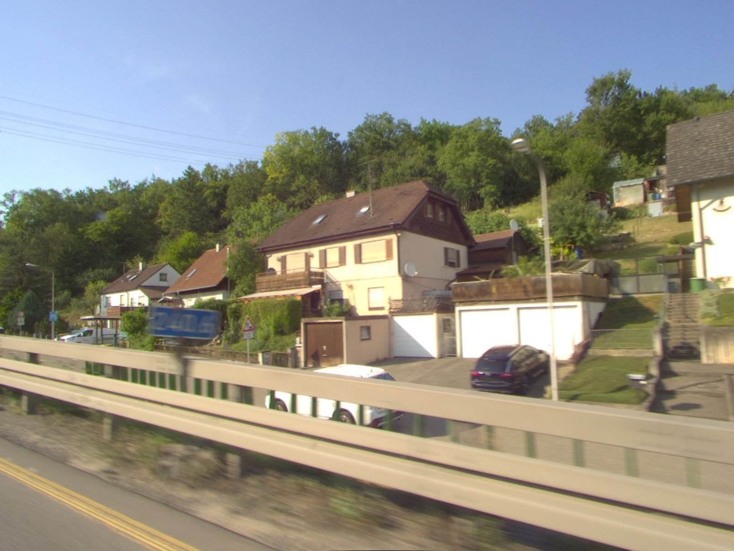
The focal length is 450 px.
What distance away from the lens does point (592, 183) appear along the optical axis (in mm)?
50582

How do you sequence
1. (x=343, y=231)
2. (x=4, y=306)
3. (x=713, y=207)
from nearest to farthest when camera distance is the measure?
(x=713, y=207) → (x=343, y=231) → (x=4, y=306)

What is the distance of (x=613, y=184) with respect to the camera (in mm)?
50741

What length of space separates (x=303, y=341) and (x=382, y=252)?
23.7 ft

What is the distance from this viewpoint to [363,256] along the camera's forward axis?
92.4 ft

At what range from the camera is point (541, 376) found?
693 inches

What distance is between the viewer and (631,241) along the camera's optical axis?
3608 cm

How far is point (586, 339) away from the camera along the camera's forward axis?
62.8 ft

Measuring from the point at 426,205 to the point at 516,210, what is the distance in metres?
37.3

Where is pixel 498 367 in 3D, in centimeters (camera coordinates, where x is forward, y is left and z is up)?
(1521, -450, -302)

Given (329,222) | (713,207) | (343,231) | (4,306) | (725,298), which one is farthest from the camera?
(4,306)

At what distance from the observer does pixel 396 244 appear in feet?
87.4

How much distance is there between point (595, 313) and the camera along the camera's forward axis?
21176mm

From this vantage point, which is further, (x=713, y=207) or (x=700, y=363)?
(x=713, y=207)

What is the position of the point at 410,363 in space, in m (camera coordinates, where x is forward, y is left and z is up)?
(22.14, -2.14, -4.19)

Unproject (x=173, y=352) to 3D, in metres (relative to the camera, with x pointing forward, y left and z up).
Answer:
(4.22, 1.79, -0.69)

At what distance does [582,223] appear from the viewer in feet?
104

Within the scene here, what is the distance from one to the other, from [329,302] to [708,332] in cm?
1802

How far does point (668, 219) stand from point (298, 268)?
32632 mm

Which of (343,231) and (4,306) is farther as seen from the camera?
(4,306)

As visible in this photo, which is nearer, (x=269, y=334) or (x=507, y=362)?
(x=507, y=362)

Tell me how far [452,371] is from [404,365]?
9.20 feet

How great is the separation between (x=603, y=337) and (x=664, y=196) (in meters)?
31.5
